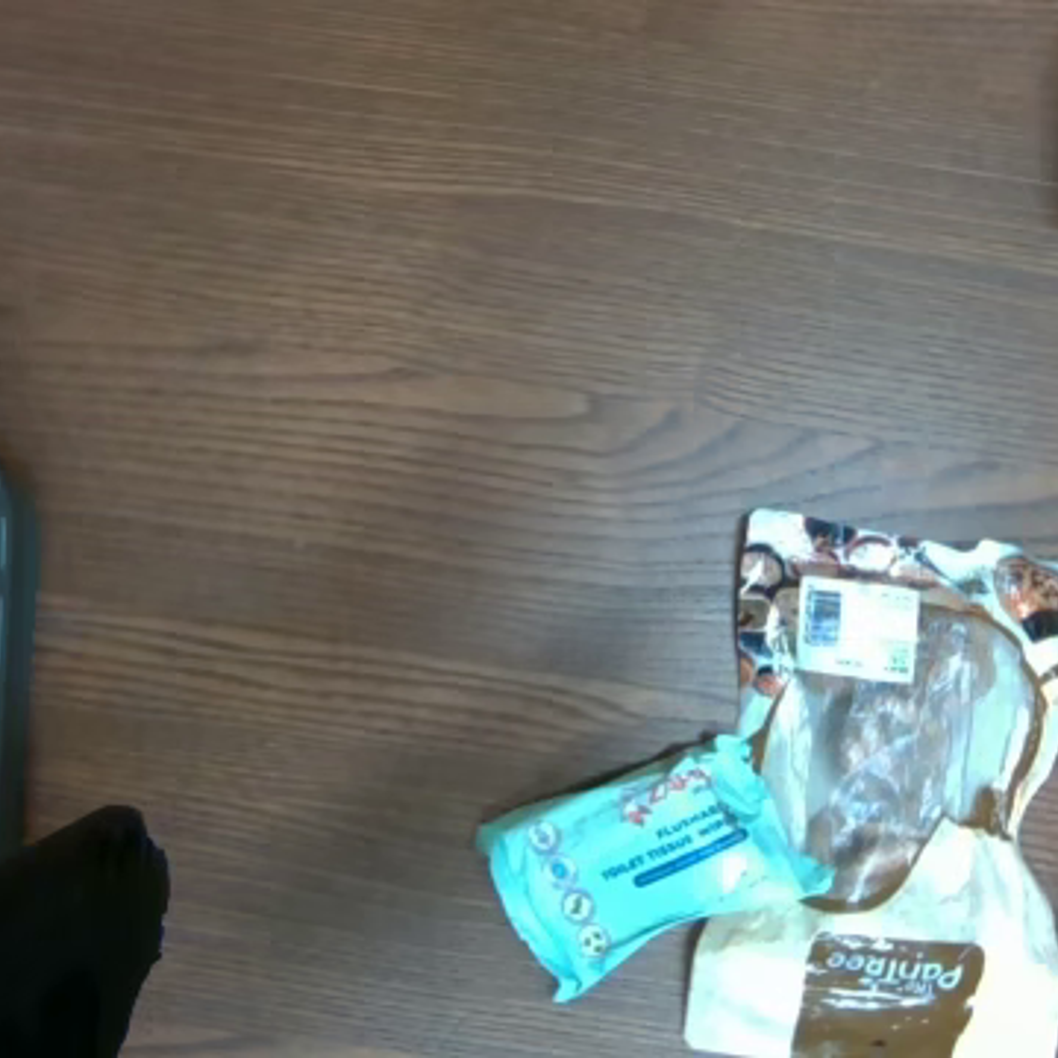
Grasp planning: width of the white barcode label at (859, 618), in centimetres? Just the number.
4.9

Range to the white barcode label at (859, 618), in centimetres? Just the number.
40.7

